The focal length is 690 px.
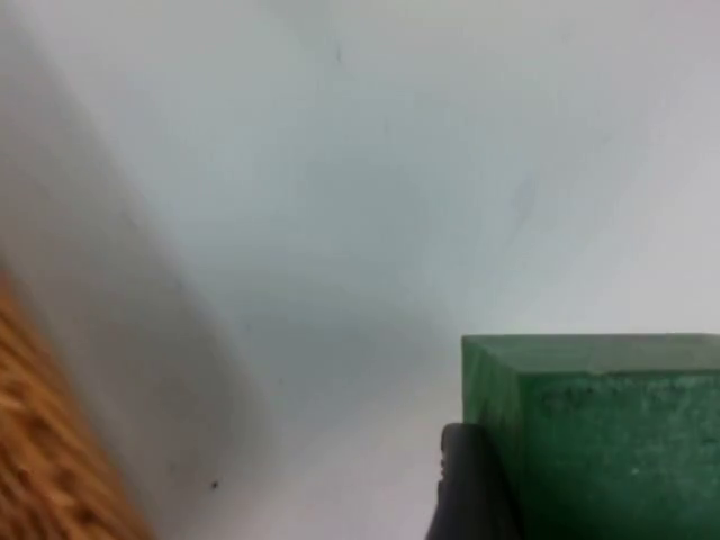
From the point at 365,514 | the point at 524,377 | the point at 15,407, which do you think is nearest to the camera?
the point at 524,377

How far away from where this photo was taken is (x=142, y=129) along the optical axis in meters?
0.238

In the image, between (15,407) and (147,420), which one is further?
(147,420)

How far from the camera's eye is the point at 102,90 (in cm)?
23.9

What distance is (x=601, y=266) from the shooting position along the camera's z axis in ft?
0.771

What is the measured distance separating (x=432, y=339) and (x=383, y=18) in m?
0.113

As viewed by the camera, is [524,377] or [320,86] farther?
[320,86]

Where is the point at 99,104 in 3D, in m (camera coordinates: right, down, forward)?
(-0.091, -0.061, 0.239)

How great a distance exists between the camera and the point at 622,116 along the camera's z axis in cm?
24.0

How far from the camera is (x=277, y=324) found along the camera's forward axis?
0.761ft

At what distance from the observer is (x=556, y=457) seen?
9.7 cm

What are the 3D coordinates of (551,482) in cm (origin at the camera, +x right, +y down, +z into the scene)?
(2.6, 2.8, 9.6)

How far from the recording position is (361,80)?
9.47 inches

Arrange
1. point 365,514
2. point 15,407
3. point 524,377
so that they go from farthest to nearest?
point 365,514 > point 15,407 > point 524,377

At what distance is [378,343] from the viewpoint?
232 millimetres

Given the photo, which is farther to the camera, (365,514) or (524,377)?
(365,514)

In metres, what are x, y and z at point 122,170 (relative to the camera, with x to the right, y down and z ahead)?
(-0.083, -0.038, 0.237)

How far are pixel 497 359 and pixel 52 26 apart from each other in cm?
20.9

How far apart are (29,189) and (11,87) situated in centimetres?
3.7

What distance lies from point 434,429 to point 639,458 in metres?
0.135

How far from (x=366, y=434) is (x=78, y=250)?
11.5 cm

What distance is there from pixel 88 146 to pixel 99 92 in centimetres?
1.9

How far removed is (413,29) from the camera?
0.795ft
